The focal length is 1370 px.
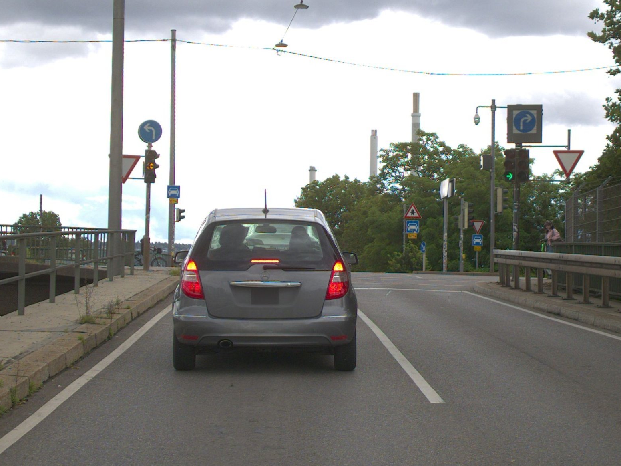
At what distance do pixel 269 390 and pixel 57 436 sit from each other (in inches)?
119

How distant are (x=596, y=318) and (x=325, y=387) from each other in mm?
9115

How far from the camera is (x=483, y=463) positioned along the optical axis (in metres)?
8.34

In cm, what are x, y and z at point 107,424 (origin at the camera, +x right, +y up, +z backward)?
(-144, -134, -970)

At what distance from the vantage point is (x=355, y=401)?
11025 millimetres

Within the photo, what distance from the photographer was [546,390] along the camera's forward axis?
469 inches

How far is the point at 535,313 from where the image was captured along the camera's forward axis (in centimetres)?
2269

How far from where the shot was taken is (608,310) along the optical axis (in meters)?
21.1

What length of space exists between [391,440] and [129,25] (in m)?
24.0

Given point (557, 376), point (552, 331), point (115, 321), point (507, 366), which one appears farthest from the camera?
point (552, 331)

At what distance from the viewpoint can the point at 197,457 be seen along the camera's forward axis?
8407 mm

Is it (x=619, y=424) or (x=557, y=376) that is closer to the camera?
(x=619, y=424)

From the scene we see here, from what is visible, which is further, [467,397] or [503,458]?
[467,397]

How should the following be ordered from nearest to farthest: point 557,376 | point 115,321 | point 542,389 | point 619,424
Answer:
1. point 619,424
2. point 542,389
3. point 557,376
4. point 115,321

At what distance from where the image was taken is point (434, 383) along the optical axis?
40.4 ft

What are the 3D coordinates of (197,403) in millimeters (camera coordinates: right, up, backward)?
(-900, -1343, -10896)

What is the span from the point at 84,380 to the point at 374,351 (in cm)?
394

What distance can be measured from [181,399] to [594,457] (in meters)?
3.79

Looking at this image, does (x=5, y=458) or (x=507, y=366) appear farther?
(x=507, y=366)

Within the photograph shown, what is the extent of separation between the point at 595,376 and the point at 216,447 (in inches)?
206

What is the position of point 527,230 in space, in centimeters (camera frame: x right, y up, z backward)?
(1169, 10, -7385)

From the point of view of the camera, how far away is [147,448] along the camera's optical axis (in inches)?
342

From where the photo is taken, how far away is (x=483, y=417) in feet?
34.0
